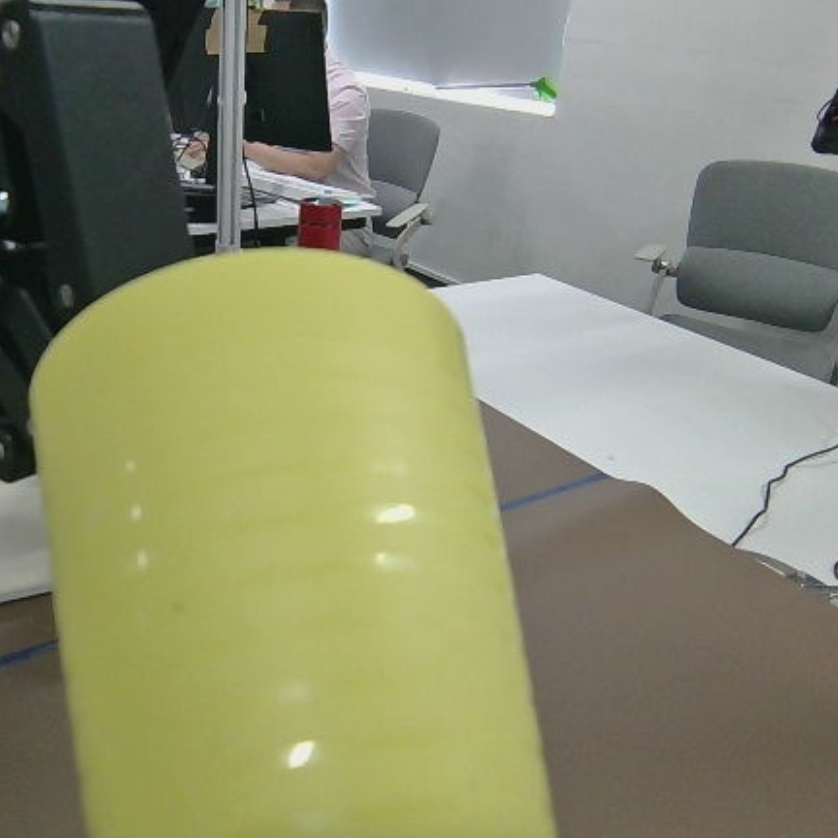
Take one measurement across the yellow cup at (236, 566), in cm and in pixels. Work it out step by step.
True size ≈ 6.9 cm
Endpoints: (55, 593), (500, 529)
Size in pixels = √((500 − 55)² + (593 − 529)²) = 450 px
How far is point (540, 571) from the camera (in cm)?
69.9
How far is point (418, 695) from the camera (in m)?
0.115
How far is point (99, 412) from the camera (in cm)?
13.1
